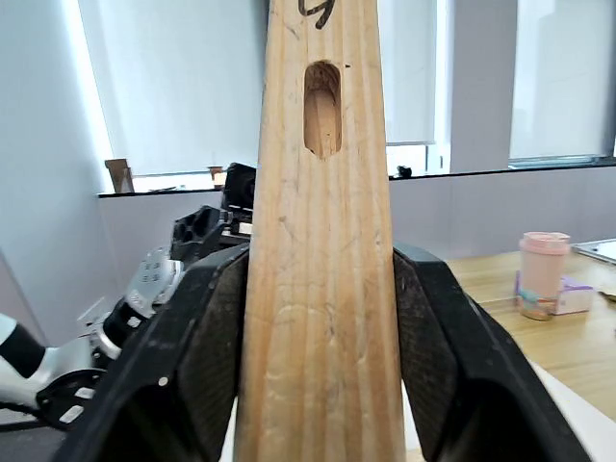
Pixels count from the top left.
closest to cam between the point at (x=350, y=428) and the point at (x=37, y=360)?
=> the point at (x=350, y=428)
closest to cam between the point at (x=404, y=280) and the point at (x=280, y=30)?
=> the point at (x=404, y=280)
closest to cam between the leg located at (x=323, y=173) and the point at (x=56, y=378)?
=> the leg located at (x=323, y=173)
How far back from the lens is the point at (x=301, y=176)?
=> 8.7 centimeters
How far apart are the point at (x=280, y=30) and the leg located at (x=323, y=173) in real space, point to point?
=> 5.4 centimeters
Tell me how far it is between the point at (x=56, y=378) and the point at (x=256, y=376).
=> 33.2 centimeters
the camera and the point at (x=256, y=376) more than 5 centimeters apart?
=> yes
